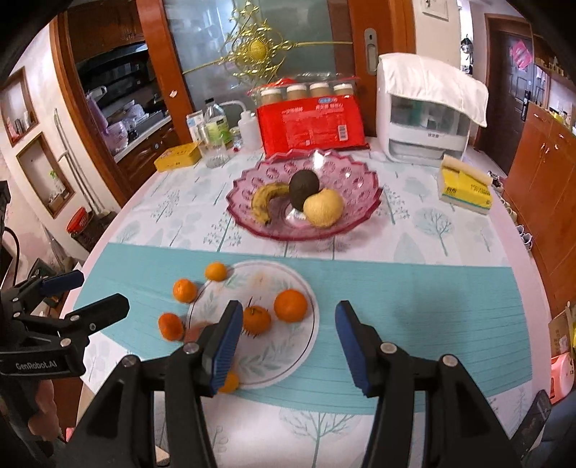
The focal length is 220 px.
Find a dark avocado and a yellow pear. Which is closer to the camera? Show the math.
Dark avocado: pixel (305, 184), depth ≈ 39.0 cm
Yellow pear: pixel (324, 207), depth ≈ 34.7 cm
Compare the depths: 34.7 < 39.0
Closer: yellow pear
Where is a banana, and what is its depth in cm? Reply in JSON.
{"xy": [266, 192], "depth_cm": 40.0}
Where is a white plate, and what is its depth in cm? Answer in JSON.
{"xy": [266, 358], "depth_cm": 26.5}
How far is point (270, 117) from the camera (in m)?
0.50
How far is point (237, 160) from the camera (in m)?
0.63
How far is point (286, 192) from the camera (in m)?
0.43
